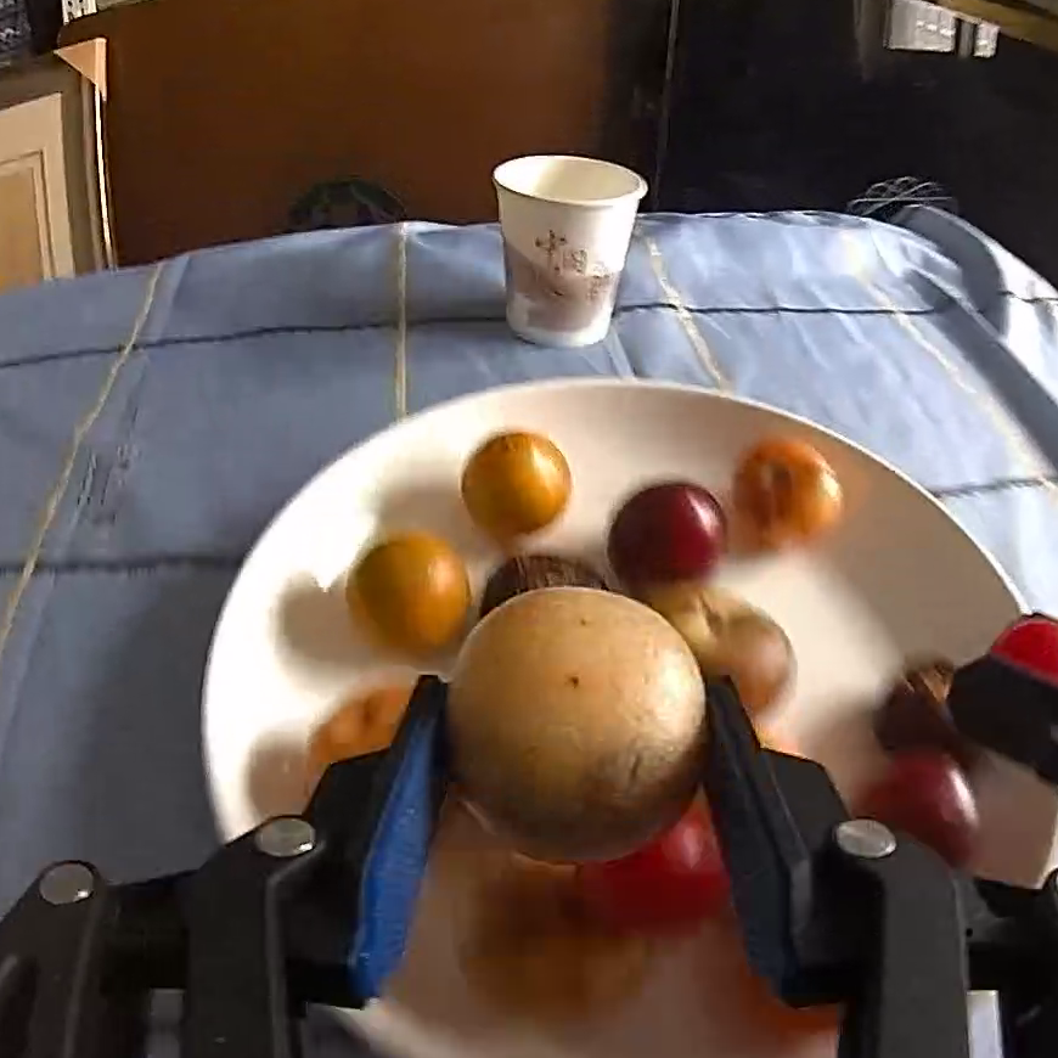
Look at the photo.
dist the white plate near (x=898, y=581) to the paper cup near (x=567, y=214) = 0.211 m.
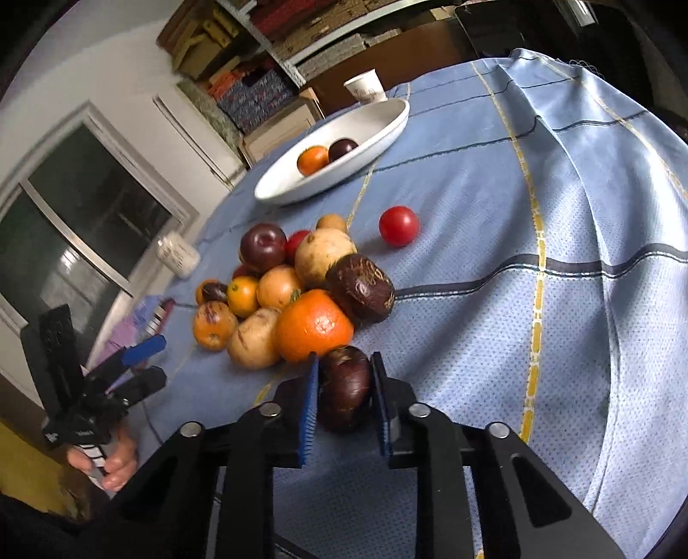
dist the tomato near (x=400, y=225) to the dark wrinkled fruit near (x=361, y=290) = 0.058 m.
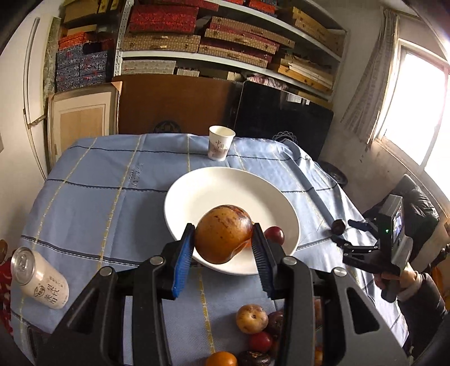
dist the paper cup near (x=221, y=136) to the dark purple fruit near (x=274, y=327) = 0.422 m.
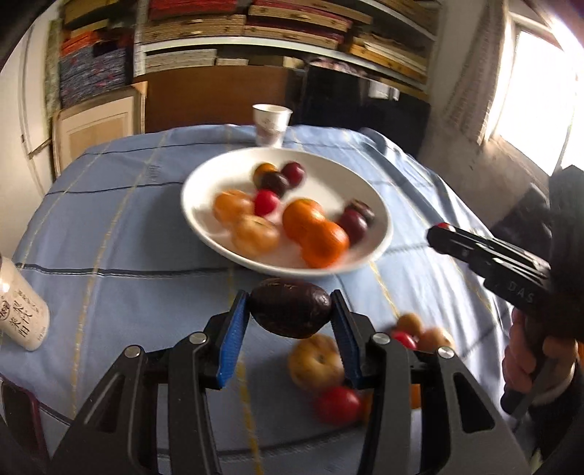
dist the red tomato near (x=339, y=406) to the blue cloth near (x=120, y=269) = 0.234 m.
